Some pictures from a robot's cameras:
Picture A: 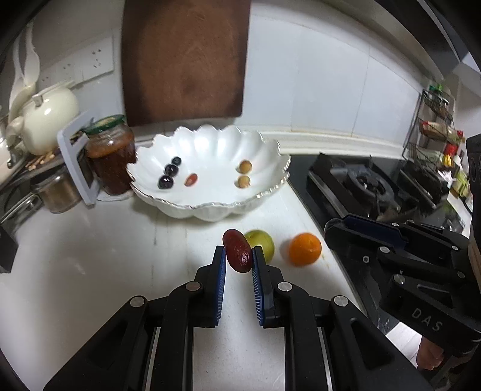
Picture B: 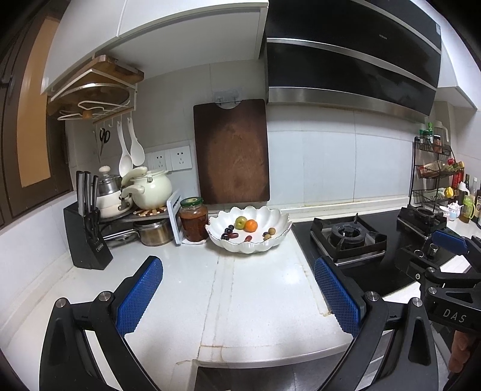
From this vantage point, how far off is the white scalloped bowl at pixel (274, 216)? 687 mm.
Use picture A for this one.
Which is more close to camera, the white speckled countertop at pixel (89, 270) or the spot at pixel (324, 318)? The spot at pixel (324, 318).
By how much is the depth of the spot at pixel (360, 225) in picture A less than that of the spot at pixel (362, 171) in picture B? 565 mm.
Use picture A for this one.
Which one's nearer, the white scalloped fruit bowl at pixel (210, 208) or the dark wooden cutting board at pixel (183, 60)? The white scalloped fruit bowl.
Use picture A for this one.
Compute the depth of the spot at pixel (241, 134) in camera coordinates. 405 mm.
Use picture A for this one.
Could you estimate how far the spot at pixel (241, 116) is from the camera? 390 mm.
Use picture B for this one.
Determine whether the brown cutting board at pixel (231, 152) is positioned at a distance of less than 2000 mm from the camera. Yep.
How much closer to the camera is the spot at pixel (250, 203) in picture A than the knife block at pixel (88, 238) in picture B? 207 mm.
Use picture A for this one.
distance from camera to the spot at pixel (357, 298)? 189 mm.
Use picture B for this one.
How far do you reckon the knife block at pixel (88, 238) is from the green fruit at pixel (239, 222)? 539 mm.
